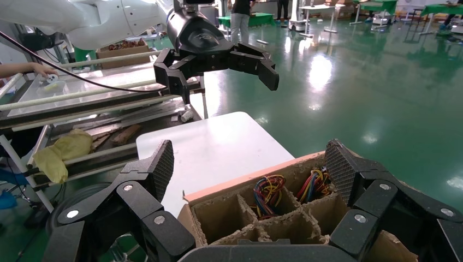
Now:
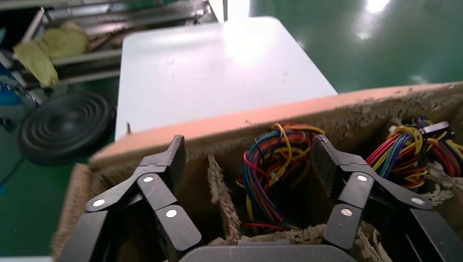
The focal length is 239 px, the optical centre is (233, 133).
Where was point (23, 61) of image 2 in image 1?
[39, 165]
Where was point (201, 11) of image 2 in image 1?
[183, 108]
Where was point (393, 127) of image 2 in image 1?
[312, 170]
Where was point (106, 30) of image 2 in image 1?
[105, 131]
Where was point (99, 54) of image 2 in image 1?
[104, 151]
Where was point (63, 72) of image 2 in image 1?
[71, 170]
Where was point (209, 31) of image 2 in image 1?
[198, 127]
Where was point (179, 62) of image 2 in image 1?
[182, 151]
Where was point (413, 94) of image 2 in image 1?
[319, 155]
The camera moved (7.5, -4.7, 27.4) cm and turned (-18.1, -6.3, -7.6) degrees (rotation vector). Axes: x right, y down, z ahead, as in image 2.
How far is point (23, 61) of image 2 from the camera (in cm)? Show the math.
Same point in image 1: (39, 165)
Lens distortion: small
Corrected for the turn = (39, 165) rotated by (18.1, 6.3, 7.6) degrees = (78, 66)
Disparity in x = 78 − 23 = 55 px
Pixels from centre = 78 − 233 = -155 px
Depth = (focal length × move right − pixels from centre × move ahead) / disparity = (239 × 7.5 − (-155) × 27.4) / 55 = (1792.5 − (-4247)) / 55 = 6039.5 / 55 = 109.8 cm
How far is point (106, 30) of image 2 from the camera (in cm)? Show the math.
Same point in image 1: (105, 131)
Lens distortion: small
Corrected for the turn = (105, 131) rotated by (18.1, 6.3, 7.6) degrees = (137, 39)
Disparity in x = 137 − 106 = 31 px
Pixels from centre = 137 − 233 = -96 px
Depth = (focal length × move right − pixels from centre × move ahead) / disparity = (239 × 7.5 − (-96) × 27.4) / 31 = (1792.5 − (-2630.4)) / 31 = 4422.9 / 31 = 142.7 cm
